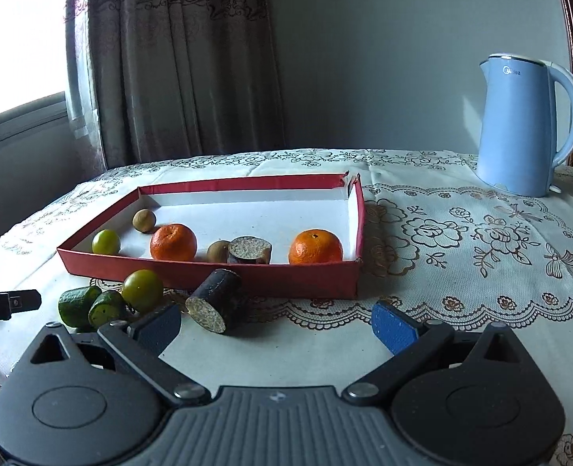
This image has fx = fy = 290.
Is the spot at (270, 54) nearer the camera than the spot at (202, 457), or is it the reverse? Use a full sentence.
Between the spot at (270, 54) and the spot at (202, 457), the one closer to the camera is the spot at (202, 457).

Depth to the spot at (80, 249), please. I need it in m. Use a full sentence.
Seen from the camera, the spot at (80, 249) lies at a depth of 0.292 metres.

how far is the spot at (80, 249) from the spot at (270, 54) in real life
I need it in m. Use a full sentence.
The real-world distance between the spot at (270, 54) and the spot at (80, 249) is approximately 1.242 metres.

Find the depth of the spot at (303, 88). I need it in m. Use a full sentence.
The camera's distance to the spot at (303, 88) comes out to 1.205 metres.

